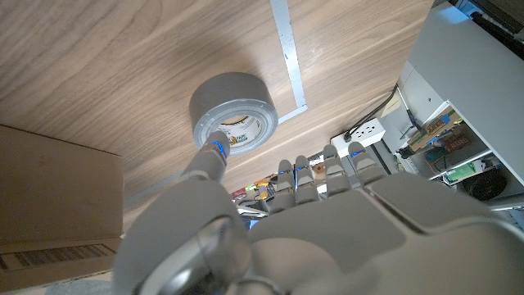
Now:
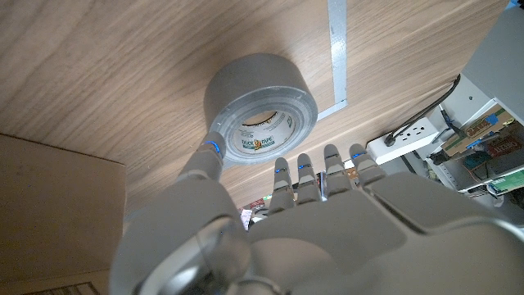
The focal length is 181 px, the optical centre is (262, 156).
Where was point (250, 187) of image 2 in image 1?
[232, 177]
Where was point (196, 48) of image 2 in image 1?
[184, 69]
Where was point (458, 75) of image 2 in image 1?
[394, 86]
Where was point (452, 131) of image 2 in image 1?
[415, 129]
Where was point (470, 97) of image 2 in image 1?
[429, 99]
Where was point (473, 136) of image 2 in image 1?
[432, 133]
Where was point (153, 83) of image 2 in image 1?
[150, 93]
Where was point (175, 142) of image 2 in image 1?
[165, 137]
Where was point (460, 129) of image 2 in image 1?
[422, 127]
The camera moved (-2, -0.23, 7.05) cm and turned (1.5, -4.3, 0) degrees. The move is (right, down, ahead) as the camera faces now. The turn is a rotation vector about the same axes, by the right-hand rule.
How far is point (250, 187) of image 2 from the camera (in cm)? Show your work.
Match in image 1: (232, 177)
Lens distortion: small
Corrected for the turn = (232, 177) rotated by (-1.5, 4.3, 0) degrees = (246, 182)
Disparity in y = 182 - 187 = -5 px, too small to triangulate
Estimated depth ≈ 49.9 cm
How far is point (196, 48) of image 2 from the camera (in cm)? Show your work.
Match in image 1: (184, 69)
Lens distortion: small, but non-square pixels can throw off triangulation
Estimated depth ≈ 17.3 cm
